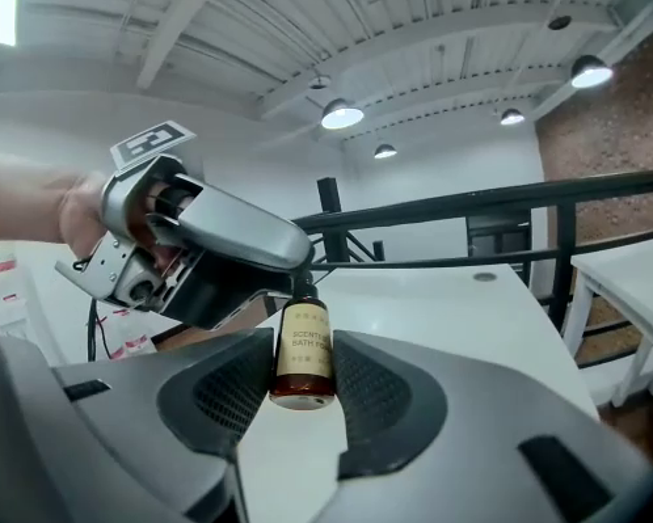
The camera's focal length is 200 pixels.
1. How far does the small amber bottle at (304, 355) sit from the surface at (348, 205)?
Approximately 556.7 cm.
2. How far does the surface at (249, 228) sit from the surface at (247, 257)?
Approximately 1.6 cm.
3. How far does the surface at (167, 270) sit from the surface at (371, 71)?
Approximately 365.5 cm.
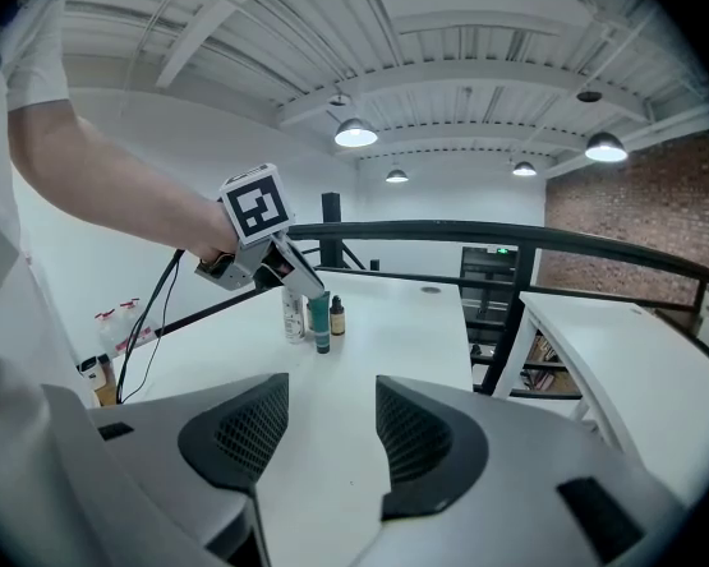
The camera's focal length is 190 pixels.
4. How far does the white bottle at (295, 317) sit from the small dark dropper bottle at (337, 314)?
Approximately 8.1 cm.
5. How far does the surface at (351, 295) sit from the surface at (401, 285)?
Approximately 19.3 cm.
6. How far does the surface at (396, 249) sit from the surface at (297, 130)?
Approximately 393.3 cm.
